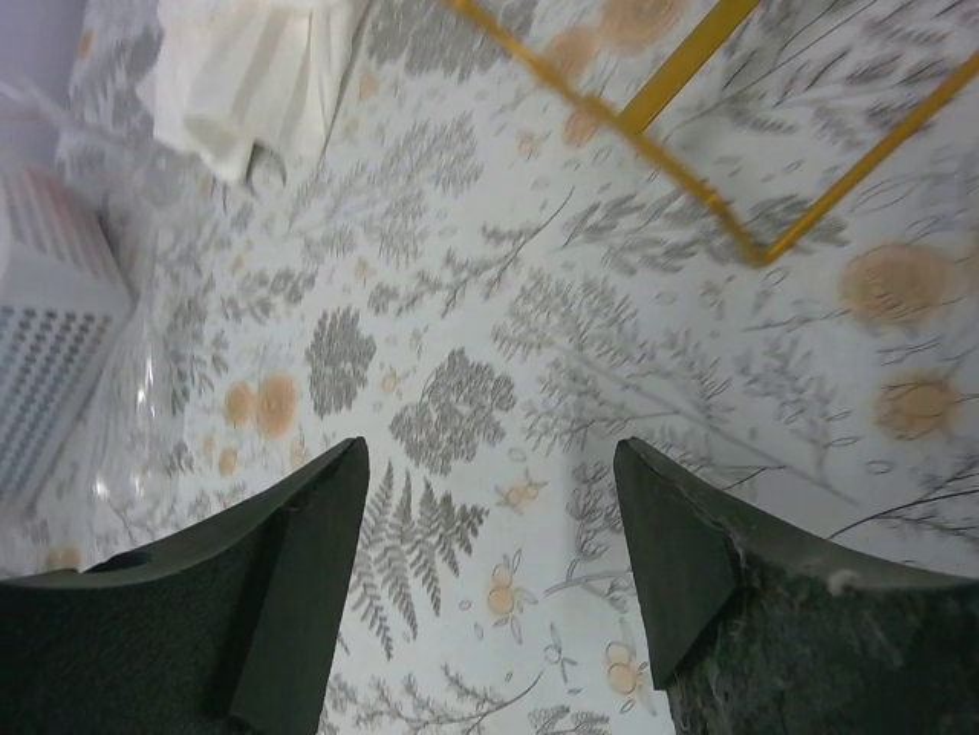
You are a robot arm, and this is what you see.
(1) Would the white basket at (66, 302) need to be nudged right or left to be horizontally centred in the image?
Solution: right
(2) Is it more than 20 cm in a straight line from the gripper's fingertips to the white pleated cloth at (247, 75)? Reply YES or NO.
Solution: YES
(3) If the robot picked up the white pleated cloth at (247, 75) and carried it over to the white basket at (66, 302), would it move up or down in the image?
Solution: down
